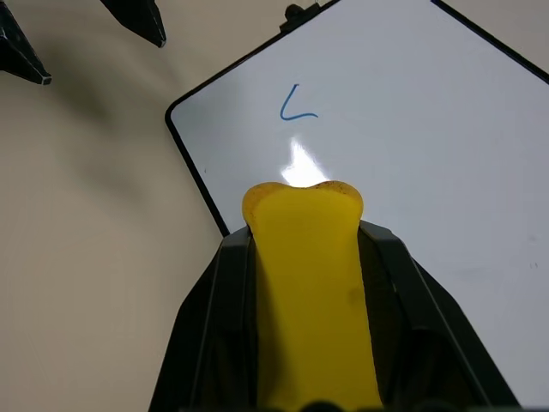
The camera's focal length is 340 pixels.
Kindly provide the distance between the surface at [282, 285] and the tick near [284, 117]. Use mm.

151 mm.

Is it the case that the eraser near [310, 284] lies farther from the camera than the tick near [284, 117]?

No.

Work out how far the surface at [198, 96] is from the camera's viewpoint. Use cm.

23.0 cm.

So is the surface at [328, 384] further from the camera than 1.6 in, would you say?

Yes.

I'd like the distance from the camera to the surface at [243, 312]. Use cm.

6.4 cm.

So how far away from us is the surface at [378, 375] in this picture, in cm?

7.6 cm.

